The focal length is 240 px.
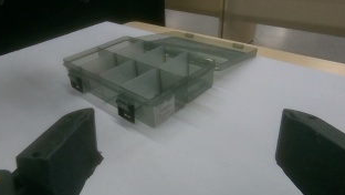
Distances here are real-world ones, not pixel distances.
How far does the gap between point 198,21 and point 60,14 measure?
1.288 meters

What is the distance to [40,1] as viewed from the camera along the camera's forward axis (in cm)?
88.6

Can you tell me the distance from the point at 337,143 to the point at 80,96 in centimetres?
33.5

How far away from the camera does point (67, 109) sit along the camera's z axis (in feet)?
1.061

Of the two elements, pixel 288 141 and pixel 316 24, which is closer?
pixel 288 141

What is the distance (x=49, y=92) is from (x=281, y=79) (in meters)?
0.354

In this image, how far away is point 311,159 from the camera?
0.258 feet

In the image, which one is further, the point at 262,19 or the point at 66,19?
the point at 262,19

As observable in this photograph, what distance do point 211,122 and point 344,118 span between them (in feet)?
0.516

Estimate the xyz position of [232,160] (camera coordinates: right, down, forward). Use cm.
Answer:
(6.0, 6.2, 23.9)

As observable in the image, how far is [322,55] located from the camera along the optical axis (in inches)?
77.61

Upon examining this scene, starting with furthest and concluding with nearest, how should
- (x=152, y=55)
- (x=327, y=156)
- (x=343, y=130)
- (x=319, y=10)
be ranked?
(x=319, y=10) > (x=152, y=55) > (x=343, y=130) > (x=327, y=156)

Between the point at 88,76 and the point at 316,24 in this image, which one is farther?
the point at 316,24

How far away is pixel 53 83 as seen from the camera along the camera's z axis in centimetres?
38.4

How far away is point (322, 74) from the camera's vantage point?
0.376m

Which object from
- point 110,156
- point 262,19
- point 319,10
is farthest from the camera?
point 262,19

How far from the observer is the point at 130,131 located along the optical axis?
279 millimetres

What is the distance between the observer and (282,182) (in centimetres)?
21.6

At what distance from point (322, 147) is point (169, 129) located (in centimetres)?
21.4

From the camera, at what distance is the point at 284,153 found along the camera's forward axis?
0.301 ft

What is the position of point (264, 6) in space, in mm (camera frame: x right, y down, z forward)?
(599, -593, 1594)

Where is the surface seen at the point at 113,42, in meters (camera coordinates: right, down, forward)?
(-0.104, -0.096, 0.423)

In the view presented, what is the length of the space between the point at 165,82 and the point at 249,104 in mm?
114
